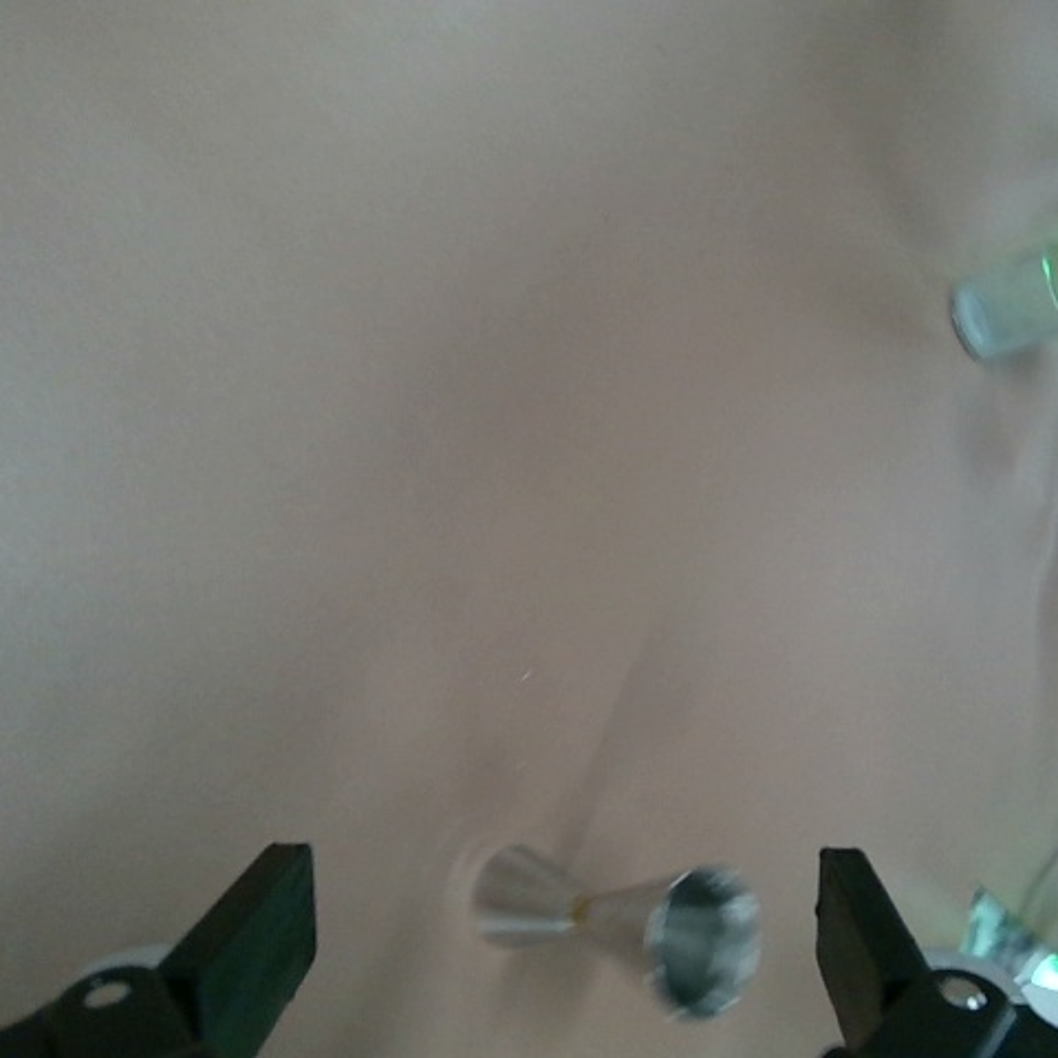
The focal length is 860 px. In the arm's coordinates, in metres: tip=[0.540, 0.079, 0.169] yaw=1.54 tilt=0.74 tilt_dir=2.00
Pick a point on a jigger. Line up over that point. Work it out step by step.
Jigger: pixel (684, 931)
Spot straight below the gripper: (269, 803)
Error right in the image ≈ 0.110 m
Error up in the image ≈ -0.044 m
Image right, in the arm's axes = (cos(yaw), sin(yaw)) = (cos(1.54), sin(1.54)) = (0.031, 1.000)
Image up, in the arm's axes = (-sin(yaw), cos(yaw)) = (-1.000, 0.031)
Move = error right × image right + error up × image up = 0.110 × (0.031, 1.000) + (-0.044) × (-1.000, 0.031) = (0.047, 0.109) m
Goal = tip + move = (0.540, 0.079) + (0.047, 0.109) = (0.587, 0.188) m
Length of the move = √(0.047² + 0.109²) = 0.119 m
Lined up already (within 0.02 m)? 0.119 ≥ 0.02, so no
